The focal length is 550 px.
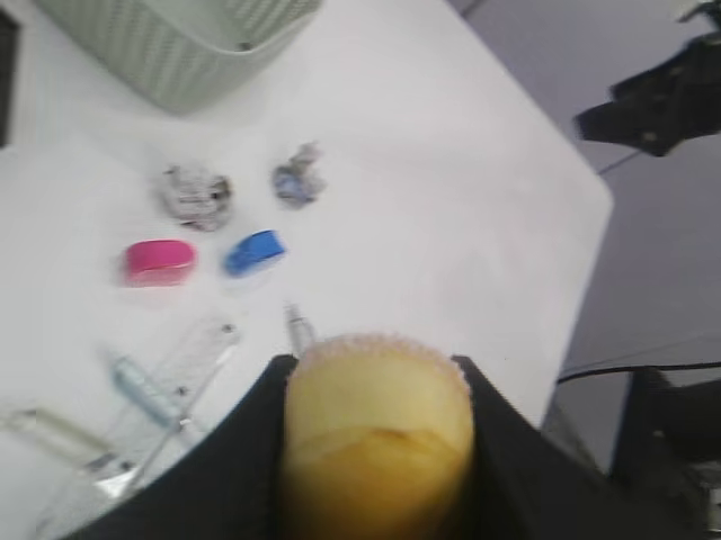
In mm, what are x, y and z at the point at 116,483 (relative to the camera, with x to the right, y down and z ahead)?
(-127, 120, 289)

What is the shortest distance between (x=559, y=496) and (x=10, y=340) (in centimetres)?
30.9

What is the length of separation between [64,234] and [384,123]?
307 mm

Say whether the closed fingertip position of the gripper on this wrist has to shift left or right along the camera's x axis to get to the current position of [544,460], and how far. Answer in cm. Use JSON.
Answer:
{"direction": "right", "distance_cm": 2.4}

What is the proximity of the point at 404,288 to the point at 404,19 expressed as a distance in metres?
0.332

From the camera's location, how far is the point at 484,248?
0.549 meters

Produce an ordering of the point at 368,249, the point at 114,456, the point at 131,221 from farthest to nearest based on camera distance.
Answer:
the point at 368,249 → the point at 131,221 → the point at 114,456

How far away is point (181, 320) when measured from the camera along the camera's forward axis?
350 mm

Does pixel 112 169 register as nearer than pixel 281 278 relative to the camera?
Yes

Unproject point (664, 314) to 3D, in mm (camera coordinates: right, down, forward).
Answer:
(569, 118, 1051)

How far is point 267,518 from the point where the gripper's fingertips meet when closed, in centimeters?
4.0

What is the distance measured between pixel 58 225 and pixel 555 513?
33.7 cm

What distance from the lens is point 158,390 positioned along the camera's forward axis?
317 mm

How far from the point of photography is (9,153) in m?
0.332

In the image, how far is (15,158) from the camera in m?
0.332

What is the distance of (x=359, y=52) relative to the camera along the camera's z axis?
0.556 meters

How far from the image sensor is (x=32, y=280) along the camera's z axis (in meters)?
0.312

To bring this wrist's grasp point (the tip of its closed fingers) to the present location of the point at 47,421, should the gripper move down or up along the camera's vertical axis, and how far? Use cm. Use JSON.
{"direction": "down", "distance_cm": 5.5}

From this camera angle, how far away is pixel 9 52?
25.7 centimetres

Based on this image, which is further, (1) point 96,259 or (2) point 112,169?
(2) point 112,169

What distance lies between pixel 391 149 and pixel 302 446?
0.462 m

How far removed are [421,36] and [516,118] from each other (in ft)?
0.504

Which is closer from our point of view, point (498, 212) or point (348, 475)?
point (348, 475)

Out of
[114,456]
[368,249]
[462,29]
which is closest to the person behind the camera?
[114,456]

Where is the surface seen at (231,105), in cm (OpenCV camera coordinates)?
(-10.2, -11.6, 43.9)

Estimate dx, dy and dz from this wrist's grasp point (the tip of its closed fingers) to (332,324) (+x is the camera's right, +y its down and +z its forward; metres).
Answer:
(-0.024, 0.023, 0.291)

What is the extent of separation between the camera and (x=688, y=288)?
3.247 feet
